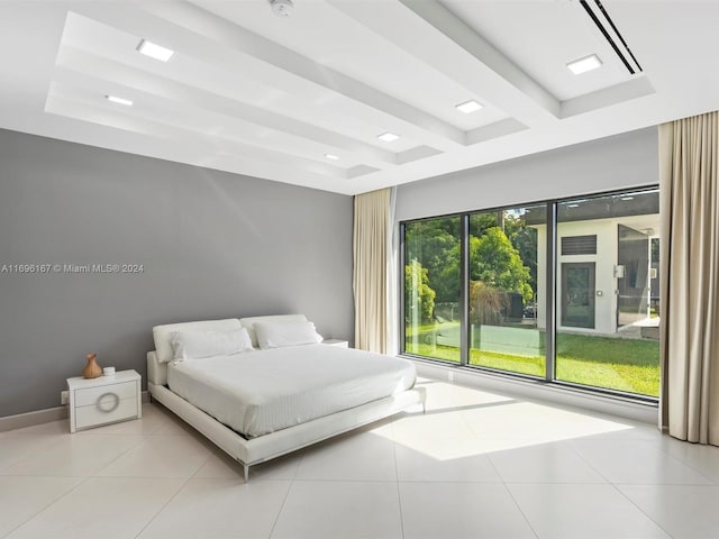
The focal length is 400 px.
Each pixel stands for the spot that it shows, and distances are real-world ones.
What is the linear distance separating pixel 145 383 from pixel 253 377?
1.74 metres

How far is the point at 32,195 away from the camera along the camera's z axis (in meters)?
3.59

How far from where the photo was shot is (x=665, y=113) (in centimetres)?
313

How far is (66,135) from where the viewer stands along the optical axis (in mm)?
3627

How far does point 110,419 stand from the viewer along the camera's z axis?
3574 millimetres

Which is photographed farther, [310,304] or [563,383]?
[310,304]

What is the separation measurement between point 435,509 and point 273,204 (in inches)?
159

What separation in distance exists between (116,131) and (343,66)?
2223 mm

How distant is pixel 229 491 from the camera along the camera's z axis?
2.52m

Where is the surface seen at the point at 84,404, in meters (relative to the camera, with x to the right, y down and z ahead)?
(-2.37, 1.17, 3.43)

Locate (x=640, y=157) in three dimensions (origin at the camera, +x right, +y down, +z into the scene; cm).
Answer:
(259, -103, 367)

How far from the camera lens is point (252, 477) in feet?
8.87

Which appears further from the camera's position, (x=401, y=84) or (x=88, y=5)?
(x=401, y=84)

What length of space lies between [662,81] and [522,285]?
253 cm

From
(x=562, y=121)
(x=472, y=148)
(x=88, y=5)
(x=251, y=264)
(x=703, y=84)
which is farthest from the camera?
(x=251, y=264)

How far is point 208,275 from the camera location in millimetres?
4688

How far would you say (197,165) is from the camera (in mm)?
4582

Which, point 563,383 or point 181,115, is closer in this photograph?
point 181,115

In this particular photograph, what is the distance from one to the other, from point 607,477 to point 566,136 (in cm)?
276

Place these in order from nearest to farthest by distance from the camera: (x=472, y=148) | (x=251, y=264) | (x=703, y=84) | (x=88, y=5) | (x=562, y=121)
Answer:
(x=88, y=5)
(x=703, y=84)
(x=562, y=121)
(x=472, y=148)
(x=251, y=264)

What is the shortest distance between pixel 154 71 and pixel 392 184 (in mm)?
3298

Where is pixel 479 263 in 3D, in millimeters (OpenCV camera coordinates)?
(1548, -80, 5160)

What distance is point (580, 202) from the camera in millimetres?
4230
